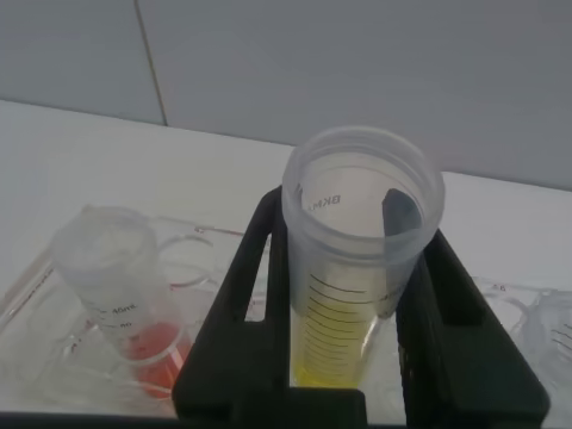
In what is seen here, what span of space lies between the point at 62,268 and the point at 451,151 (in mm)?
306

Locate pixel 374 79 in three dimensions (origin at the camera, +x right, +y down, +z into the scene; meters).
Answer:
(0.071, -0.107, 0.304)

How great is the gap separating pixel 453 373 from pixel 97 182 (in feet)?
1.12

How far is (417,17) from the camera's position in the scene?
266 mm

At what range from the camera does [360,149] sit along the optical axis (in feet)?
0.37

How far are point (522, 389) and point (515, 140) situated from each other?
0.30 meters

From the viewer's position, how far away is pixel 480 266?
10.56 inches

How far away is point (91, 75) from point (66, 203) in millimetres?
128

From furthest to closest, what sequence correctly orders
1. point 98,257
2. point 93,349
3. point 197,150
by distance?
point 197,150, point 93,349, point 98,257

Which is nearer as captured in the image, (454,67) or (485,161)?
(454,67)

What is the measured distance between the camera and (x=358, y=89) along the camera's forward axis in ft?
1.03

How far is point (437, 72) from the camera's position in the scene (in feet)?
0.94

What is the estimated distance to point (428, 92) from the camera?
0.30 m

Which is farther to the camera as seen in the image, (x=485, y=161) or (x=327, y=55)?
(x=485, y=161)

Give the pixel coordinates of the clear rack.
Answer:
[36, 322]

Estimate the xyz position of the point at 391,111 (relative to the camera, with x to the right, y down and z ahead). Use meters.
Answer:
(0.088, -0.086, 0.319)

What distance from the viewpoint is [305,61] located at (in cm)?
30.8

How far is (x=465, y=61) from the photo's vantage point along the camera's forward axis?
0.909ft
